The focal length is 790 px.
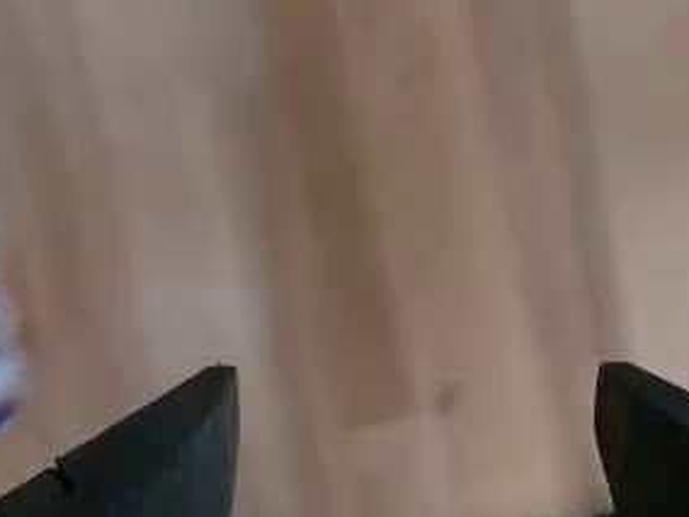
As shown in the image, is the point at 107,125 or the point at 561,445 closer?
the point at 107,125

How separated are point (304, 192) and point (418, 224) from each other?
0.181ft

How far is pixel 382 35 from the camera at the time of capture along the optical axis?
35.7cm

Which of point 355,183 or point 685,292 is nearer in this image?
point 685,292

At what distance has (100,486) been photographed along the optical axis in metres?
0.071

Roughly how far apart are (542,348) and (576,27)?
20.1 centimetres

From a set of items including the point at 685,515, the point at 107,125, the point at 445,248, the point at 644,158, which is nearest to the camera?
the point at 685,515

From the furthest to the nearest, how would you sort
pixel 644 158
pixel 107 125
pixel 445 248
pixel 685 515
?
pixel 445 248 > pixel 107 125 > pixel 644 158 > pixel 685 515

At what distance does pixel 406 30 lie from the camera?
0.358 m

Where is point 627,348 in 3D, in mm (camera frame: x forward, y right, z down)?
(230, 83, 26)

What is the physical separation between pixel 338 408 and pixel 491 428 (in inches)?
3.01

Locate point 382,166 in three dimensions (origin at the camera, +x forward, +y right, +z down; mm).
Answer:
(364, 18, -42)

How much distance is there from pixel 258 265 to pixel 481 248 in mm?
105

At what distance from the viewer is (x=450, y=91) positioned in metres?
0.363

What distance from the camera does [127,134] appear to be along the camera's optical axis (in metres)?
0.349

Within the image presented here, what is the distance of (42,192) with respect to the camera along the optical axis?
13.66 inches

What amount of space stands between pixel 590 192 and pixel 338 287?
6.43 inches

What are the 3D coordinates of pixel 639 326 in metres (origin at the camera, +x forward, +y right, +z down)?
(0.229, 0.086, 0.020)

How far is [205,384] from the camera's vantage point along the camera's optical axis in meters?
0.100

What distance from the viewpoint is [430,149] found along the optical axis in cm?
36.5

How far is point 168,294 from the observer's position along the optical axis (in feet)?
1.178

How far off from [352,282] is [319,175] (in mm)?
52

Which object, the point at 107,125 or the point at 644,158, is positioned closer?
the point at 644,158
